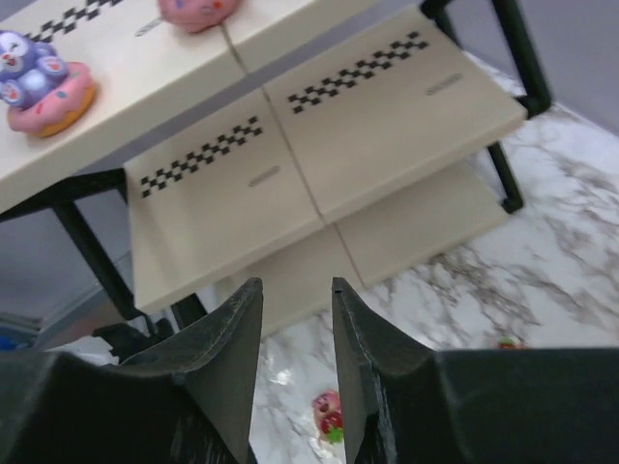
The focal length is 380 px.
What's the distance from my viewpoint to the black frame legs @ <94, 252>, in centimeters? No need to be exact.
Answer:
Roughly 42 centimeters.
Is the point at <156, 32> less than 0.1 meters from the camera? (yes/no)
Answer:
No.
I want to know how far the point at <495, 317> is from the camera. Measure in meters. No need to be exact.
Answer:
Roughly 0.51 meters.
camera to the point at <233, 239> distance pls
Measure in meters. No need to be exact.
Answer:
Roughly 0.42 meters.
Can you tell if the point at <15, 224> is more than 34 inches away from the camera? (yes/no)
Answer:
No.
